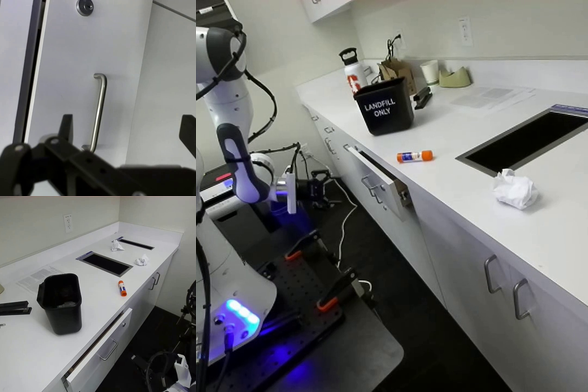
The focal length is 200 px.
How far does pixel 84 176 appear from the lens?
0.085 metres

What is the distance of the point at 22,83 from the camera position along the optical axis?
0.256 meters

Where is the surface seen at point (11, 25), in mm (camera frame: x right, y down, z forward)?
(-108, -91, 245)

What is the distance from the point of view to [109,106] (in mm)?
290

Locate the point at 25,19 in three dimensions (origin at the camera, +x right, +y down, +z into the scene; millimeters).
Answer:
(-93, -100, 252)

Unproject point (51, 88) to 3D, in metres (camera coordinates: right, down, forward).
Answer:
(-0.059, -0.012, 0.248)

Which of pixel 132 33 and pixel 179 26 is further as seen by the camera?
pixel 179 26

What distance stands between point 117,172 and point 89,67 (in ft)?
0.665

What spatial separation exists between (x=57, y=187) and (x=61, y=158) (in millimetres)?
23

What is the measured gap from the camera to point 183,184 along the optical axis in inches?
3.43

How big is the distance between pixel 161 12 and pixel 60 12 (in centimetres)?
24.9

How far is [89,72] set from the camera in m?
0.272

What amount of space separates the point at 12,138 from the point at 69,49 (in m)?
0.139

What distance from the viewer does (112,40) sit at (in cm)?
28.6

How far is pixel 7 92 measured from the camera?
0.248 m

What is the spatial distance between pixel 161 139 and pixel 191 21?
27.5 cm

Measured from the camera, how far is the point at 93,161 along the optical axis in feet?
0.296

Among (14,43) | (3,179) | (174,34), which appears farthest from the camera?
(174,34)

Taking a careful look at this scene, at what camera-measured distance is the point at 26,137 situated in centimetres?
24.2

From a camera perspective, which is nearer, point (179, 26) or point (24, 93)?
point (24, 93)

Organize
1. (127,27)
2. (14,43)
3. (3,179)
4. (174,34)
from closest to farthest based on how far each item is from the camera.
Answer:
(3,179) → (14,43) → (127,27) → (174,34)

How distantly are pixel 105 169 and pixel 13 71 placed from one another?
0.208m
